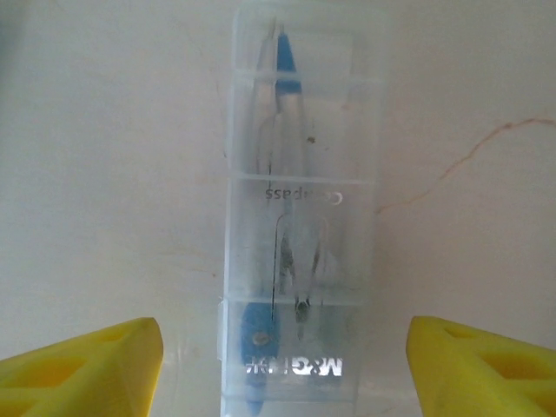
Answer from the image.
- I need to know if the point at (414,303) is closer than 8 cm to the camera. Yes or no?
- no
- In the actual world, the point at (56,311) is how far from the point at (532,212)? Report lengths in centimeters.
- approx 15.9 cm
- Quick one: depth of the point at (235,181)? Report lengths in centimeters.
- The depth is 10.6 cm.
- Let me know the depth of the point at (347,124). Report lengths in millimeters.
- Its depth is about 105 mm.
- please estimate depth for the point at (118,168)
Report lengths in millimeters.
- That's 105 mm.
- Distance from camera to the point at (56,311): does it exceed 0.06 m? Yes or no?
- yes
